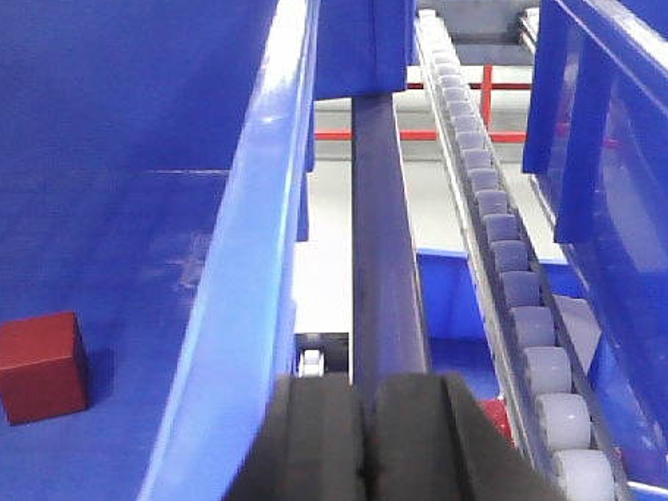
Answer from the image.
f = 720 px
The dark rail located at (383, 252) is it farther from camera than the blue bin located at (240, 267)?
Yep
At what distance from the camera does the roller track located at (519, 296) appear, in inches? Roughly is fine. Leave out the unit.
18
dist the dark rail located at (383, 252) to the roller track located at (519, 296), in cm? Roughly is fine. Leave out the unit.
9
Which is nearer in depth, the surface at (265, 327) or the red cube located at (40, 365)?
surface at (265, 327)
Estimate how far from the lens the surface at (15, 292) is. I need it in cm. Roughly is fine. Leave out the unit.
44
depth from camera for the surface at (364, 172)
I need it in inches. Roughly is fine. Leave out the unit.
21
